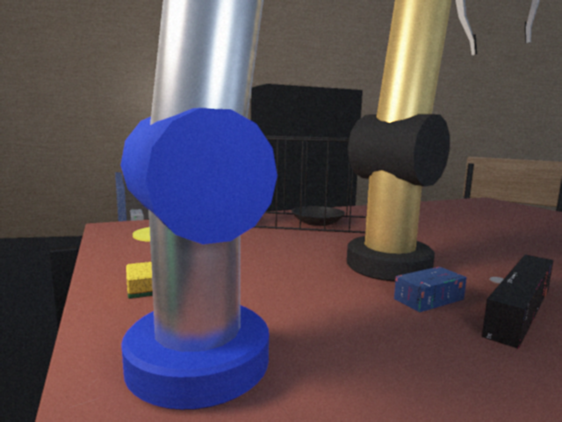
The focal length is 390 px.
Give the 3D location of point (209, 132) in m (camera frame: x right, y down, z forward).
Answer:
(-0.049, -0.054, 0.269)

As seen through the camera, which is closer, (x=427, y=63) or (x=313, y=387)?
(x=313, y=387)

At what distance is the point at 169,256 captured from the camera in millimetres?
302

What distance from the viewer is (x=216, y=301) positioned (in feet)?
1.034

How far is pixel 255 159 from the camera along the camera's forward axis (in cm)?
29.1

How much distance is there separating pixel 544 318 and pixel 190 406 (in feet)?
1.352

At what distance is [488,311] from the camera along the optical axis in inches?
16.07

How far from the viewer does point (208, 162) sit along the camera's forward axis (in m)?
0.273

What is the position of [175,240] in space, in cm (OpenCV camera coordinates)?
(-8.0, 2.2, 29.8)

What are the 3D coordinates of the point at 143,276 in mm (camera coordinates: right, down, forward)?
(-171, 81, 491)

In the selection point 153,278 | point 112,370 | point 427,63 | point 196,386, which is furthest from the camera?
point 427,63

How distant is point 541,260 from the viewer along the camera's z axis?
1.738ft

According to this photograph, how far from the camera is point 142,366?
300mm

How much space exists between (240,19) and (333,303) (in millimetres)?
339

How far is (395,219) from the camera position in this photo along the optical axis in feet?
1.865

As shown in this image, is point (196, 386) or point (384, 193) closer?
point (196, 386)

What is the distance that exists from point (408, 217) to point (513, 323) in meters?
0.209

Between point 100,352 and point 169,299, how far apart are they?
0.123m

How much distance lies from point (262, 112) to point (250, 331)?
1547 millimetres

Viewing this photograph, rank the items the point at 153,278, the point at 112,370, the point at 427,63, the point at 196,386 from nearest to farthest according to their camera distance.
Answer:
the point at 196,386, the point at 153,278, the point at 112,370, the point at 427,63

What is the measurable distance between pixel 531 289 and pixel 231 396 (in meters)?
0.341

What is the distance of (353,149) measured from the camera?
584 mm

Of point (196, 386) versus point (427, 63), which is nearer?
point (196, 386)
